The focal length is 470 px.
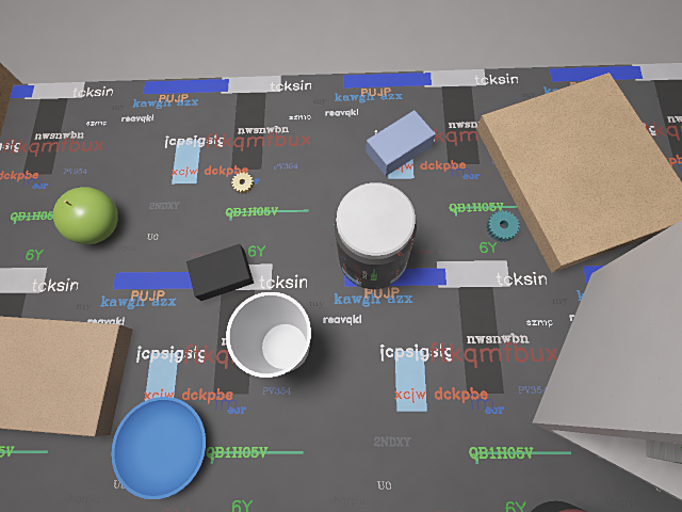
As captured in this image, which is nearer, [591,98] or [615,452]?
[615,452]

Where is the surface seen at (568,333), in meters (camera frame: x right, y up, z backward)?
(0.244, -0.083, -0.502)

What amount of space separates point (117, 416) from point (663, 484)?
54.8cm

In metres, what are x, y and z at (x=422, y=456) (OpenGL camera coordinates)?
(0.082, -0.202, -0.472)

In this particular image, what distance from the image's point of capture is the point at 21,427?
468mm

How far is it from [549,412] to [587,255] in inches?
6.75

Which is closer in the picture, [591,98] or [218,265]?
[218,265]

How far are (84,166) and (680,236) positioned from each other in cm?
64.2

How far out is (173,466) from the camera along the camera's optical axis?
1.561 ft

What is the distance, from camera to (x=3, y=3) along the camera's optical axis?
1789mm

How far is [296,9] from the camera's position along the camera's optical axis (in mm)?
1717

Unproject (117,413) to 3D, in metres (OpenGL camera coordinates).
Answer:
(-0.238, -0.168, -0.499)

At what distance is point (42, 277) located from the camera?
551mm

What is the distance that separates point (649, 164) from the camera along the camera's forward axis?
1.738ft

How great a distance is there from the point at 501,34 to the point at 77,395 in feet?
5.574

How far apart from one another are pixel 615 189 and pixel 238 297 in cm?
44.1

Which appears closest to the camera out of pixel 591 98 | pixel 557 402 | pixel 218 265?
pixel 557 402

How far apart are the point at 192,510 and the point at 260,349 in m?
0.169

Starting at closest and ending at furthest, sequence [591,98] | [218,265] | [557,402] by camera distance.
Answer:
[557,402] < [218,265] < [591,98]

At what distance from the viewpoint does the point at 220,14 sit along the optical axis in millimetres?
1725

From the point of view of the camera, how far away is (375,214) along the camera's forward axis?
0.427 meters

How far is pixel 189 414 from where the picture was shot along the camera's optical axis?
483 mm

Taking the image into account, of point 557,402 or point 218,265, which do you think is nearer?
point 557,402
